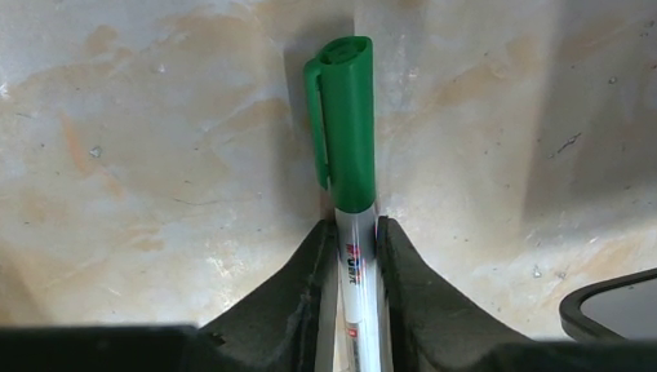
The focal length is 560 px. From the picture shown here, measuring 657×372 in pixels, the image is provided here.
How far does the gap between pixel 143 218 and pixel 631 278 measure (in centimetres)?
14.2

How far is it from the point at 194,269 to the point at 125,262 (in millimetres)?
17

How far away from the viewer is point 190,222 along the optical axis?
14.2cm

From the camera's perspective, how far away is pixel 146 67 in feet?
0.378

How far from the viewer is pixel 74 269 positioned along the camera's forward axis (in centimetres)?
14.3

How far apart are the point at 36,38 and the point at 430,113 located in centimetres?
8.7

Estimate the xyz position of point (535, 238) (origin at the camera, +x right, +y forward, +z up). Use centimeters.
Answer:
(6.6, 17.5, -1.7)

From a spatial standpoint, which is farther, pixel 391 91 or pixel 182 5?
pixel 391 91

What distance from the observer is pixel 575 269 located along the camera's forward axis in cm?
19.0

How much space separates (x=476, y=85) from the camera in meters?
0.135

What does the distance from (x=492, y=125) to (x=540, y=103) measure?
0.014 meters

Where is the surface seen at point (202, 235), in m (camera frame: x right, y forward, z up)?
(-0.032, 0.145, -0.012)

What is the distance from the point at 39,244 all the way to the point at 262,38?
0.073 m

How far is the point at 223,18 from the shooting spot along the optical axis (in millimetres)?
112

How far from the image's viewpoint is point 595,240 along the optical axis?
0.599ft

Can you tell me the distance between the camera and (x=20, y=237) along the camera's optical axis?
0.133 m

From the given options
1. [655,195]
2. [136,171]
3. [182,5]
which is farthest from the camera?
[655,195]

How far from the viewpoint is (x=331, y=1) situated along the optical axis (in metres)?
0.115

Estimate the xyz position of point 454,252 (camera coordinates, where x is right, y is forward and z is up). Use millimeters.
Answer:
(39, 170, -20)

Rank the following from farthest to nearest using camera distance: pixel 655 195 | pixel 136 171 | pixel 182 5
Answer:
pixel 655 195, pixel 136 171, pixel 182 5

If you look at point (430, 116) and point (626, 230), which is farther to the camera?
point (626, 230)
